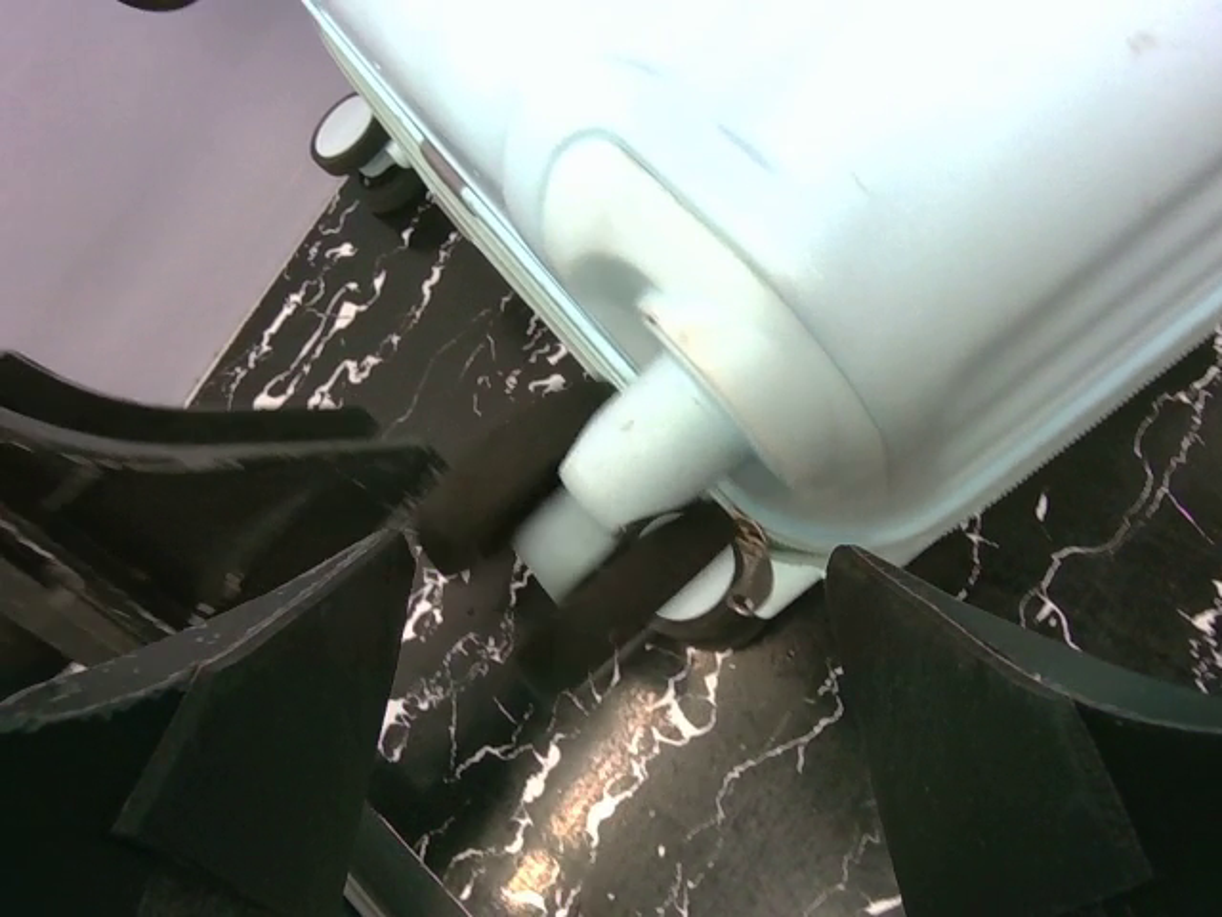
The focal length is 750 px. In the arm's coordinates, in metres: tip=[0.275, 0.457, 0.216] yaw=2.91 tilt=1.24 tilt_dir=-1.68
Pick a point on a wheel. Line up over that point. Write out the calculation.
Wheel: at (472, 488)
Going straight down, the gripper lands at: (777, 656)
Offset right in the picture ≈ -0.059 m
Offset up in the picture ≈ 0.037 m
Picture right, in the arm's axes = (cos(yaw), sin(yaw)) = (cos(2.91), sin(2.91)) = (-0.973, 0.230)
Picture up, in the arm's axes = (-sin(yaw), cos(yaw)) = (-0.230, -0.973)
Move = offset right × picture right + offset up × picture up = -0.059 × (-0.973, 0.230) + 0.037 × (-0.230, -0.973) = (0.049, -0.050) m
New position = tip + move = (0.275, 0.457) + (0.049, -0.050) = (0.324, 0.407) m
Distance to move = √(0.049² + (-0.050)²) = 0.070 m
Lined up before moving (within 0.02 m)? 0.070 ≥ 0.02, so no
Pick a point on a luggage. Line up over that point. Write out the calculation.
Luggage: at (867, 249)
Going straight down, the gripper lands at: (777, 656)
Offset right in the picture ≈ 0.056 m
Offset up in the picture ≈ 0.037 m
Picture right, in the arm's axes = (cos(yaw), sin(yaw)) = (cos(2.91), sin(2.91)) = (-0.973, 0.230)
Picture up, in the arm's axes = (-sin(yaw), cos(yaw)) = (-0.230, -0.973)
Move = offset right × picture right + offset up × picture up = 0.056 × (-0.973, 0.230) + 0.037 × (-0.230, -0.973) = (-0.063, -0.023) m
New position = tip + move = (0.275, 0.457) + (-0.063, -0.023) = (0.212, 0.434) m
Distance to move = √((-0.063)² + (-0.023)²) = 0.067 m
Lined up before moving (within 0.02 m)? 0.067 ≥ 0.02, so no
